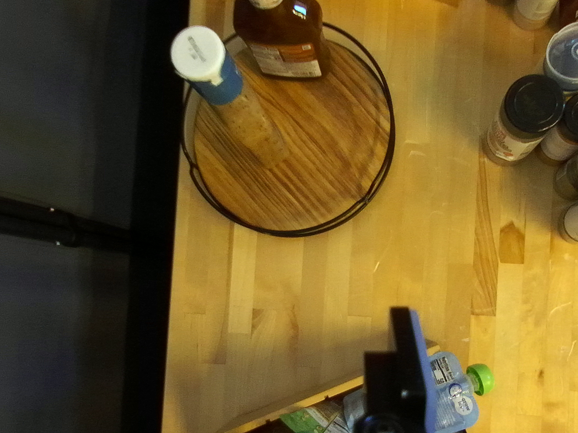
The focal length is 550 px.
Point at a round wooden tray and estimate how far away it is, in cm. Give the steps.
Location: (291, 199)
Edge pixels: (274, 80), (319, 232)
Size in pixels = √((319 - 274)² + (232 - 80)²) = 159 px
Physical size ≈ 18.4 cm
Distance from the camera = focal length × physical size / size in pixels = 550 × 18.4 / 159 = 63.6 cm
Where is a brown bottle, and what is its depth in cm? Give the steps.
Location: (278, 18)
Edge pixels: (239, 36), (323, 36)
Size in pixels = 323 - 239 = 84 px
Physical size ≈ 8.0 cm
Distance from the camera = focal length × physical size / size in pixels = 550 × 8.0 / 84 = 52.4 cm
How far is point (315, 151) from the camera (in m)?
0.62
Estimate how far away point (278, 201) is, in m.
0.63
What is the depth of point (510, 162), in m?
0.61
